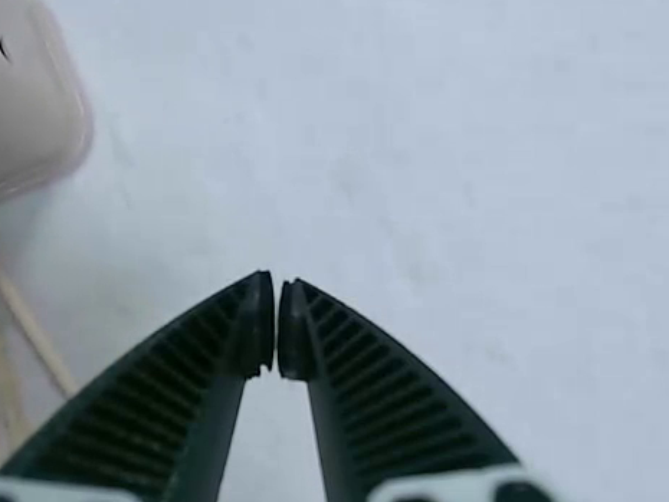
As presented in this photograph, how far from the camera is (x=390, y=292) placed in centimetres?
21.4

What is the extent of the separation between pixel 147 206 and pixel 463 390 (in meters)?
0.121

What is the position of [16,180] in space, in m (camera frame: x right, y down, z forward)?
(-0.107, -0.024, 0.215)

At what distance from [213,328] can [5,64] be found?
0.366 feet

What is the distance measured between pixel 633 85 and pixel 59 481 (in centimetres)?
20.6

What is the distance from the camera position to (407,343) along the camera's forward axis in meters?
0.213

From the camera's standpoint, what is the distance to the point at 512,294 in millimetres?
212

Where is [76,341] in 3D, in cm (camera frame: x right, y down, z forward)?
(-8.7, 3.0, 21.8)

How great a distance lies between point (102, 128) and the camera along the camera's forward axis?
0.224 meters

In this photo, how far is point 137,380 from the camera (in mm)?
101

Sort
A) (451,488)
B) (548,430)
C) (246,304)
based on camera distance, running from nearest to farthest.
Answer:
1. (451,488)
2. (246,304)
3. (548,430)

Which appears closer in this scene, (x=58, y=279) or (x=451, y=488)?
(x=451, y=488)

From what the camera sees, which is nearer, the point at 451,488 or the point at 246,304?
the point at 451,488

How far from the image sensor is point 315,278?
21.6 cm

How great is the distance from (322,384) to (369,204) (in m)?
0.118

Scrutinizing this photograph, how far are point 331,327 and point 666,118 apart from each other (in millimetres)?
154

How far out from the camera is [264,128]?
0.221 m

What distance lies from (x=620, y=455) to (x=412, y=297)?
79mm

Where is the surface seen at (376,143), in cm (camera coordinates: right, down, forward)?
(1.4, -3.7, 21.8)

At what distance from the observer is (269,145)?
220 mm

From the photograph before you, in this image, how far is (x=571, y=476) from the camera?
0.678 ft

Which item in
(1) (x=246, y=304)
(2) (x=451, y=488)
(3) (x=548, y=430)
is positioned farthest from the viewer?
(3) (x=548, y=430)

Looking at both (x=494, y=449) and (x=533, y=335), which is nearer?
(x=494, y=449)
